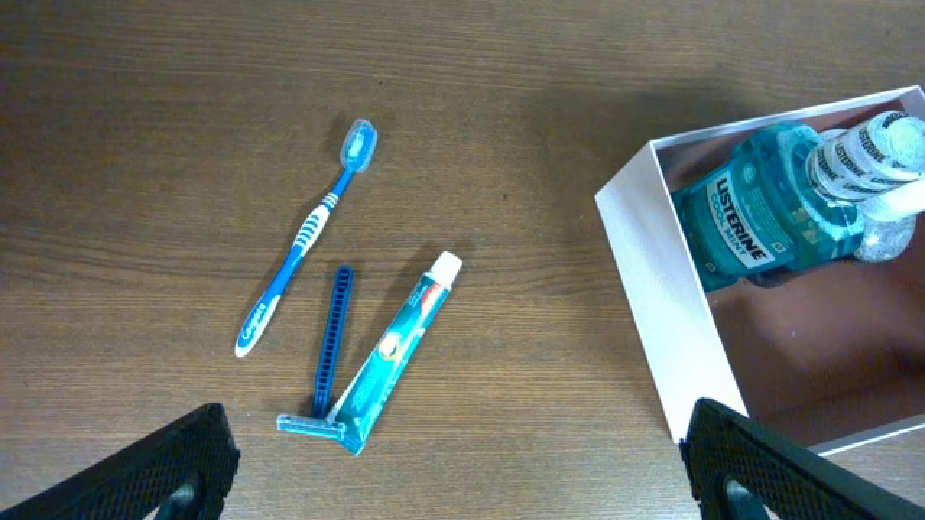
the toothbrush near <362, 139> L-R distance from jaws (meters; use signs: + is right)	-0.07
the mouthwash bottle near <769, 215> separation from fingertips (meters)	0.22
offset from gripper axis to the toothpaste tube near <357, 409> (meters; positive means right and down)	(-0.07, 0.15)
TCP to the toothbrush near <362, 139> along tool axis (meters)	0.27
